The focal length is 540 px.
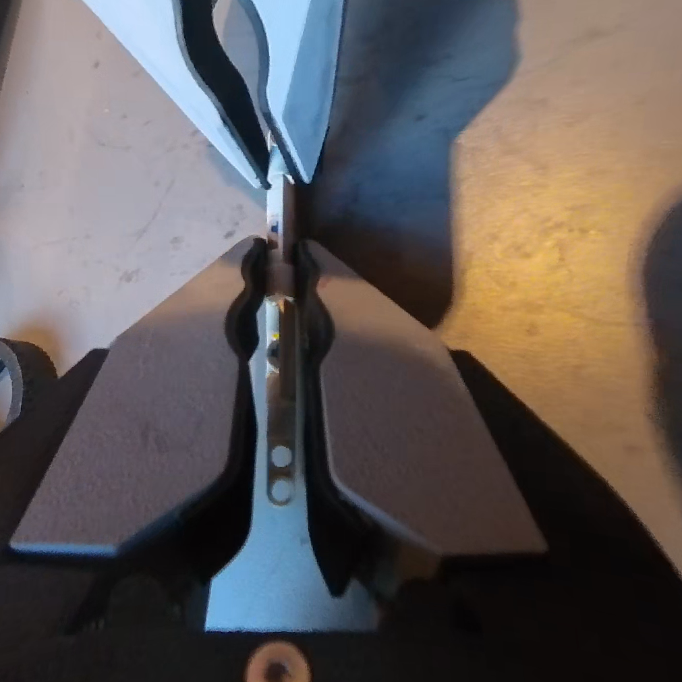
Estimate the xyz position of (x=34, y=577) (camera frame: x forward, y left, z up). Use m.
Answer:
(0.061, 0.035, -0.027)

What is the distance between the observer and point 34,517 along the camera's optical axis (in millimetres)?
66

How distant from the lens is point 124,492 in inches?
2.76

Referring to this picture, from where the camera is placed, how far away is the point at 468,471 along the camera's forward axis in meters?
0.078

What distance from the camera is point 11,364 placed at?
0.555 ft

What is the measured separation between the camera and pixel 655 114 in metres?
0.126

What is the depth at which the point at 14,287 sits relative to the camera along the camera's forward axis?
0.196 metres

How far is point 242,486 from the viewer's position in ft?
0.257

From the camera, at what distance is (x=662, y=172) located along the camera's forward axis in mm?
124

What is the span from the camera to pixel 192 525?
0.224ft
